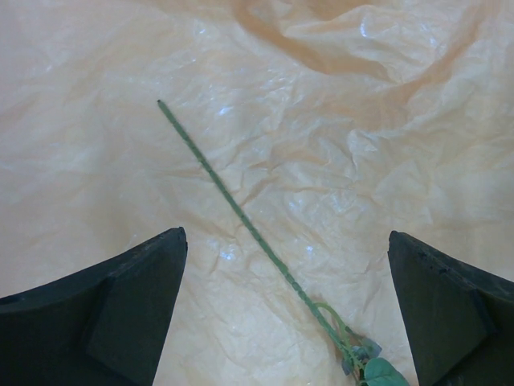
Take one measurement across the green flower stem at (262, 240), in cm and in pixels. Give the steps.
Physical size ≈ 28.2 cm
Opposite edges: (157, 101), (350, 356)
Size in the image = sqrt((350 - 157)^2 + (356 - 101)^2) = 320 px
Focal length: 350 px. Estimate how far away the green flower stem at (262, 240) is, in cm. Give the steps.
Depth = focal length * physical size / size in the image = 350 * 28.2 / 320 = 30.8 cm
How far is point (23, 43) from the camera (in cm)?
28.5
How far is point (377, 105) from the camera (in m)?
0.31
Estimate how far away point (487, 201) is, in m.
0.35
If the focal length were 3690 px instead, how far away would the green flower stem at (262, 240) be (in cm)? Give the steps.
Depth = focal length * physical size / size in the image = 3690 * 28.2 / 320 = 325.2 cm
